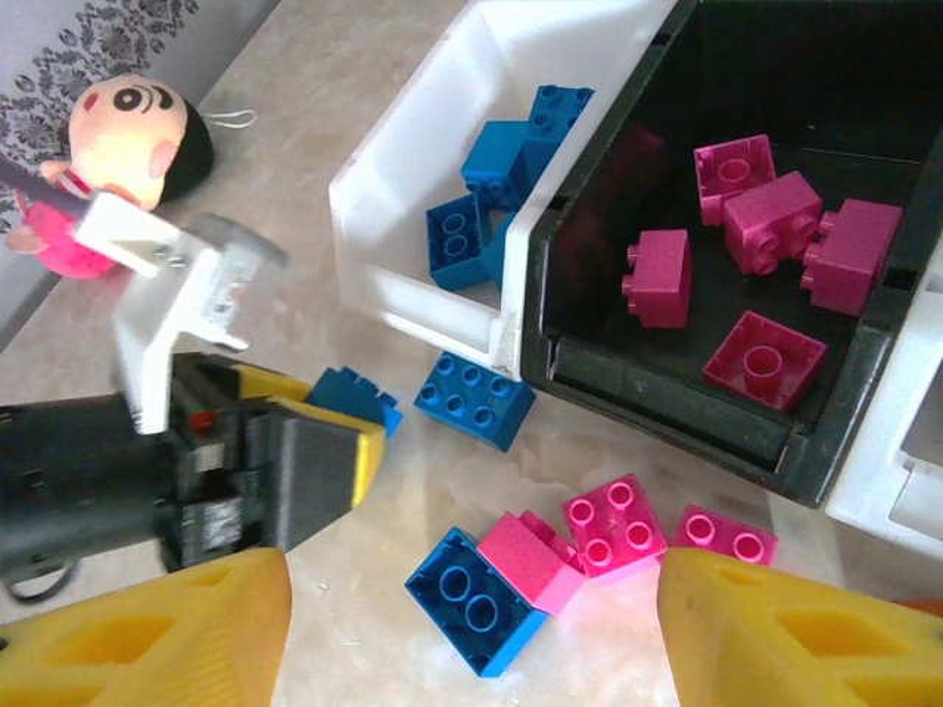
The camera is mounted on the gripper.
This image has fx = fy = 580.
The separation between the fingertips and the black container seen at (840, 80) measures 0.26 meters.
Aligning the fingers with the blue brick seen at (489, 622), as seen in the wrist camera, takes a vertical move of 0.11 meters down.
Measured left/right from the fingertips, the magenta brick seen at (843, 264) sits 0.14 meters to the right.
The separation between the fingertips and the blue lego seen at (342, 391) measures 0.19 meters.
